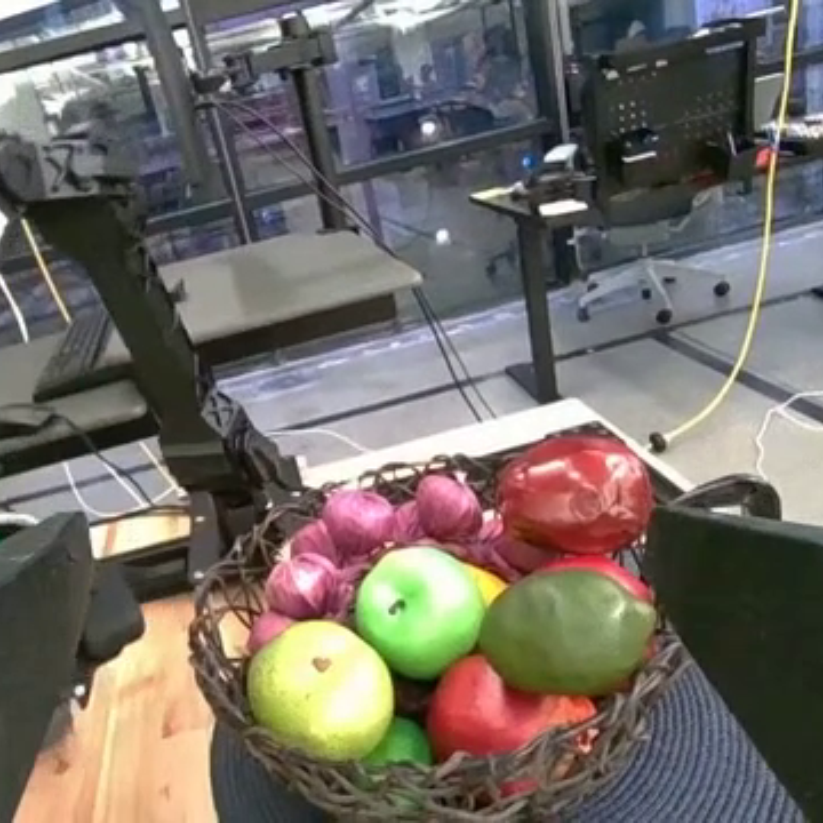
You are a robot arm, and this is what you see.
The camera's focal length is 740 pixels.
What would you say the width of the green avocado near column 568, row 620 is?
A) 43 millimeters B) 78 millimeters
B) 78 millimeters
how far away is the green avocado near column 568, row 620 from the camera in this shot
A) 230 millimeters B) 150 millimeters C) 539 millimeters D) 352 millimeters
D) 352 millimeters
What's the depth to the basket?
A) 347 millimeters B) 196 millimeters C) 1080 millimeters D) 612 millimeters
A) 347 millimeters
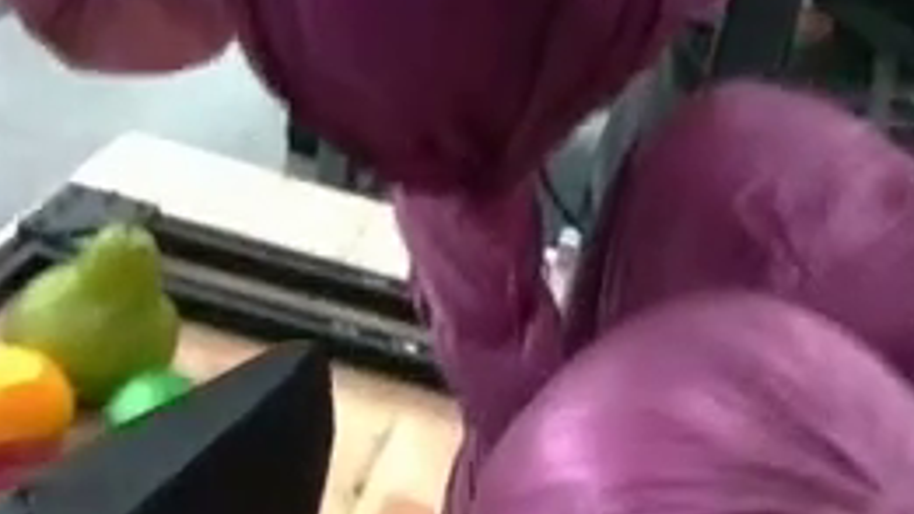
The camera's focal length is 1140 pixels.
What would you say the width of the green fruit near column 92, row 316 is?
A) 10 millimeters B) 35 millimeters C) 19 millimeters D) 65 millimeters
D) 65 millimeters
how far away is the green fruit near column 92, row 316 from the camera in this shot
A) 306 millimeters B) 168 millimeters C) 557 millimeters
C) 557 millimeters
